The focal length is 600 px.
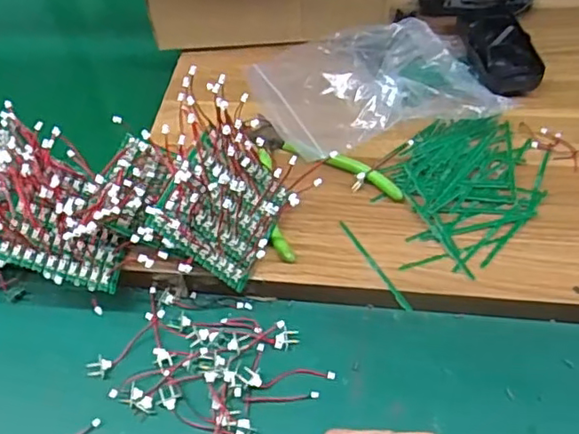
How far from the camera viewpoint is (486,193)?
1.485 ft

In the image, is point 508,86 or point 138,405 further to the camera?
point 508,86

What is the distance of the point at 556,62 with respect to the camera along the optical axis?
549 millimetres

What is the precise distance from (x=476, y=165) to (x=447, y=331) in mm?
135

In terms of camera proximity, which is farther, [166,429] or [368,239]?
[368,239]

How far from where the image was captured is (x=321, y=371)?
405mm

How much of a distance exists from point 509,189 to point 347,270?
5.57 inches

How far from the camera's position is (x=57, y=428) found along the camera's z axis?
38.9 cm

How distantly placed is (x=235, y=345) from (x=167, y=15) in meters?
0.32

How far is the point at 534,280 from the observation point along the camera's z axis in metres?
0.41

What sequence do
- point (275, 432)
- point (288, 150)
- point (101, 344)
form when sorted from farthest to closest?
point (288, 150) → point (101, 344) → point (275, 432)

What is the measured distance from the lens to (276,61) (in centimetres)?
56.3

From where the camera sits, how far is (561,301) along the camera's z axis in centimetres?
40.0

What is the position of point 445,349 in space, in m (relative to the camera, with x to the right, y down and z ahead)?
(0.107, 0.091, 0.410)

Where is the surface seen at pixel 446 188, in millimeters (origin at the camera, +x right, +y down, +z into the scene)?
(119, -21, 454)

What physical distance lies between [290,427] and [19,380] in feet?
0.62

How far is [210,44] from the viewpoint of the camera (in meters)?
0.59

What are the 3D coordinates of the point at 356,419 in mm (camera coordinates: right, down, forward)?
(43, 129, 382)

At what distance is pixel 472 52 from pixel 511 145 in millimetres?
101

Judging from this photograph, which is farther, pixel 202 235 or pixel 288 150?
pixel 288 150

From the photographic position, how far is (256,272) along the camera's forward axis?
1.404 ft

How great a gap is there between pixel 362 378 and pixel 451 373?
0.196ft

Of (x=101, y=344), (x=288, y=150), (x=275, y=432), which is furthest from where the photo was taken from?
(x=288, y=150)
